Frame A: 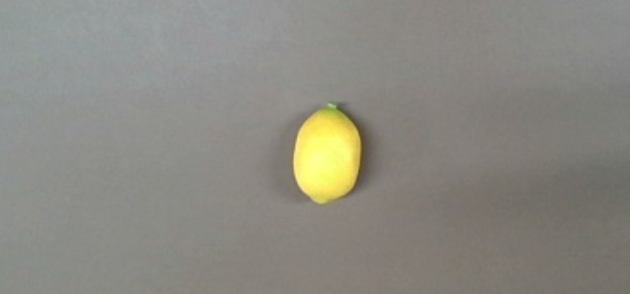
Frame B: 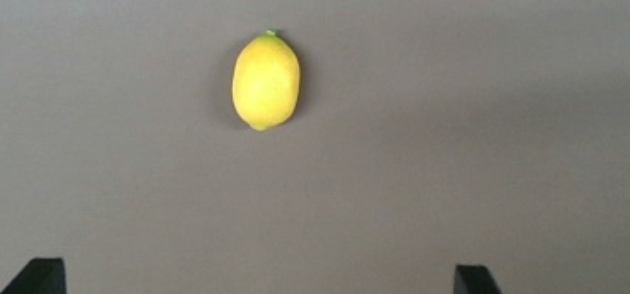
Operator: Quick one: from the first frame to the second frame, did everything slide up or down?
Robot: up
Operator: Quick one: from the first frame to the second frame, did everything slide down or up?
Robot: up
